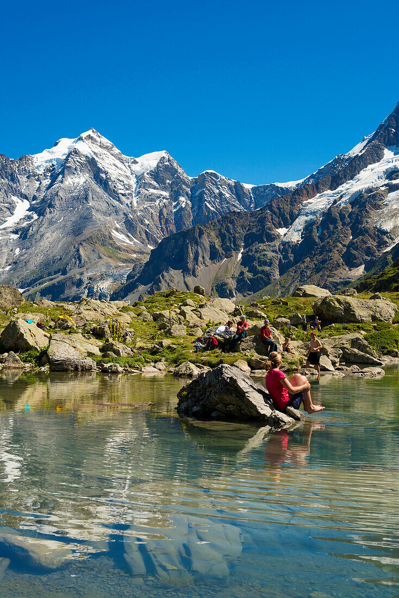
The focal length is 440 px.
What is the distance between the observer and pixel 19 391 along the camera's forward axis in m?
24.0

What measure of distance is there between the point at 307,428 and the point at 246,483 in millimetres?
6628

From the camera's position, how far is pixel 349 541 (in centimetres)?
651

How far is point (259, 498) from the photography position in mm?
8320

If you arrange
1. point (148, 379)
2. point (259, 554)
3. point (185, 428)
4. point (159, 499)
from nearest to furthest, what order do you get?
point (259, 554), point (159, 499), point (185, 428), point (148, 379)

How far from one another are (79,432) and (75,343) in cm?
2502

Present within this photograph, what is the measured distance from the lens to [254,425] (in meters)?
16.1

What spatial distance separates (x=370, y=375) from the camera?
31.3 metres

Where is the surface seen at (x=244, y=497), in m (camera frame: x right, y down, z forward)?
(0.86, 3.75, 8.41)

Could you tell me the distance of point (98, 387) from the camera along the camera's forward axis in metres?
26.0

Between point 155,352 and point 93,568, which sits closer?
point 93,568

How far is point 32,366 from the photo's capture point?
3619 centimetres

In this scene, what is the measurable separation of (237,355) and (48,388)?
16.0m

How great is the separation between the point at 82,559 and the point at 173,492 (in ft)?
9.35

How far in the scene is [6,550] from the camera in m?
6.37

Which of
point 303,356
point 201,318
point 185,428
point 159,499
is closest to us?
point 159,499

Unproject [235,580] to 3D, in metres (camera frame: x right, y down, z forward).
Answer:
(0.45, 3.54, 5.57)

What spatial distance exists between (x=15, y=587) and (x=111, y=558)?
1224 millimetres

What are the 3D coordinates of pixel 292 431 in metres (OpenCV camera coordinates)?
(3.14, 4.48, 15.04)

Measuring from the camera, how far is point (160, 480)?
9555mm

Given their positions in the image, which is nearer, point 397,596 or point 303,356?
point 397,596

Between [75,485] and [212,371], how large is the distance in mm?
9299
